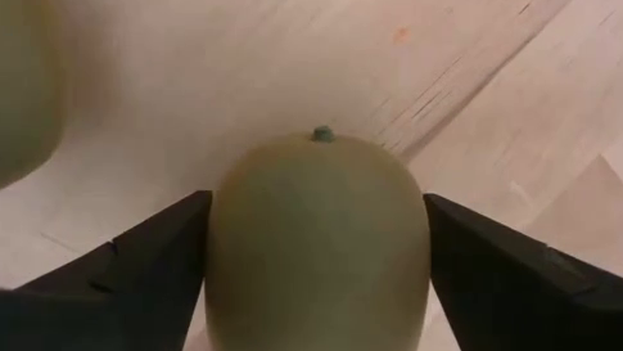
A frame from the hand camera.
Relative to the gripper, how far over to the left or right is the green fruit at (314, 238) (centimetres)?
The lateral move that lines the hand up with the green fruit at (314, 238) is 0.5 centimeters to the left.
If I'm looking through this camera, how far away is the green fruit at (314, 238) (centimetres)?
The camera's distance to the green fruit at (314, 238) comes out to 7.9 centimeters.
